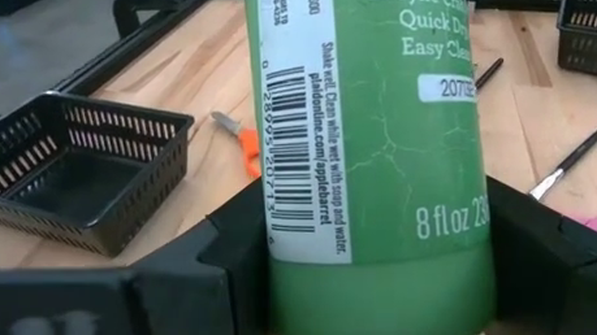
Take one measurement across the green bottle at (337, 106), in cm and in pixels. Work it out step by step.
Physical size: about 3.9 cm
Endpoints: (257, 113), (475, 94)
Size in the image = sqrt((475 - 257)^2 + (113 - 94)^2) = 219 px
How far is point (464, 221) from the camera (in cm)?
7.0
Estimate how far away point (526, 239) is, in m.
0.07
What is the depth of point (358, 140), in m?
0.07
